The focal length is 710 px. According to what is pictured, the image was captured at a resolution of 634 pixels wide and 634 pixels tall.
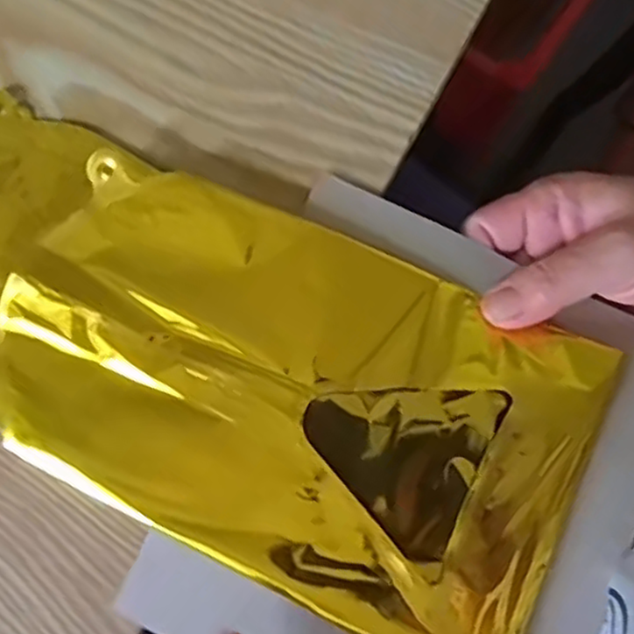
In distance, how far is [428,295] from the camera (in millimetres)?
281

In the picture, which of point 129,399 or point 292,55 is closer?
point 129,399

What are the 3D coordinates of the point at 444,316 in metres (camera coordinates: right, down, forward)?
(0.050, 0.000, 0.280)

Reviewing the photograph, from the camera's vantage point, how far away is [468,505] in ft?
0.868

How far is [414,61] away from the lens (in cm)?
31.4

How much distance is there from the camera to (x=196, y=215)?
0.282 metres

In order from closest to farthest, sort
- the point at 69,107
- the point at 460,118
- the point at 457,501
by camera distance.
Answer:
the point at 457,501 → the point at 69,107 → the point at 460,118

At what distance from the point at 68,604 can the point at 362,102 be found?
0.776 ft

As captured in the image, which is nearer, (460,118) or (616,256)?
(616,256)

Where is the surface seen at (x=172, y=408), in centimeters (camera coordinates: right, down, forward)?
(-5.6, 3.5, 26.8)

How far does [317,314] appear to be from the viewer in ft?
0.920

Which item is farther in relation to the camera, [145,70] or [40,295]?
[145,70]

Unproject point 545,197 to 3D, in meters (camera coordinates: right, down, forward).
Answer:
(0.093, -0.048, 0.293)

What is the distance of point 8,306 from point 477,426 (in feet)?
0.613

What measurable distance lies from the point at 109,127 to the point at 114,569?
0.182m

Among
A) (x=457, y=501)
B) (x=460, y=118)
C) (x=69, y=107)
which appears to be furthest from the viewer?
(x=460, y=118)

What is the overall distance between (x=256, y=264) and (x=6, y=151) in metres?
0.120

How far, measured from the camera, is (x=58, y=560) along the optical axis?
0.264 metres

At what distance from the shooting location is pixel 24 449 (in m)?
0.266

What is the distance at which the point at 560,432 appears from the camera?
0.271m

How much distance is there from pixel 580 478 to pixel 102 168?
22.0 cm

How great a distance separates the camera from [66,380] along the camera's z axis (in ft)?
0.881

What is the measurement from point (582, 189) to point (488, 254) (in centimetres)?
4.4
